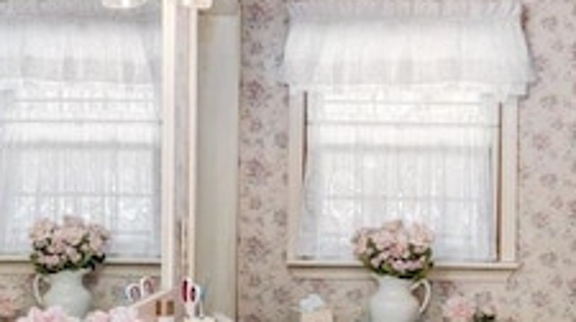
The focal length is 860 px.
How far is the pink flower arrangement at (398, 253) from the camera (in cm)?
341.2
